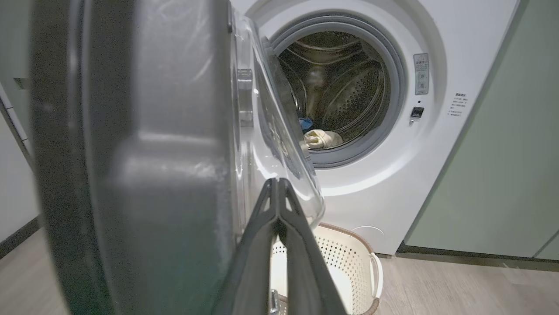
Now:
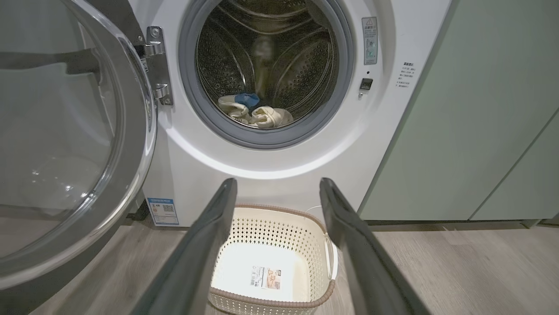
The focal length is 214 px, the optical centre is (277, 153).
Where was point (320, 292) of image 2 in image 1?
[362, 309]
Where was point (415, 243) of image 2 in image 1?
[470, 278]
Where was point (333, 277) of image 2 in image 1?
[378, 296]
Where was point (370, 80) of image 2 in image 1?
[421, 109]
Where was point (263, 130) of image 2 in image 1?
[314, 150]
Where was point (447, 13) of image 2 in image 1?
[501, 48]
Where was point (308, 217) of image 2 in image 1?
[353, 236]
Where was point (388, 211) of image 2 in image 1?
[439, 240]
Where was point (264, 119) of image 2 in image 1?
[316, 140]
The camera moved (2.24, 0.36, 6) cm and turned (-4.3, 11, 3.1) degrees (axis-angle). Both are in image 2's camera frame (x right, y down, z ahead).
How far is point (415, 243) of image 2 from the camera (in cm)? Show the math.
Match in image 1: (470, 278)
Lens distortion: too large to triangulate
Estimated depth ≈ 72.5 cm
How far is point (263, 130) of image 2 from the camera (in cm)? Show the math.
Match in image 1: (314, 150)
Lens distortion: small
Corrected for the turn = (314, 150) rotated by (4.3, -11, -3.1) degrees = (272, 133)
Shift in x = 272 - 263 = 9 px, too small to triangulate
Estimated depth ≈ 54.8 cm
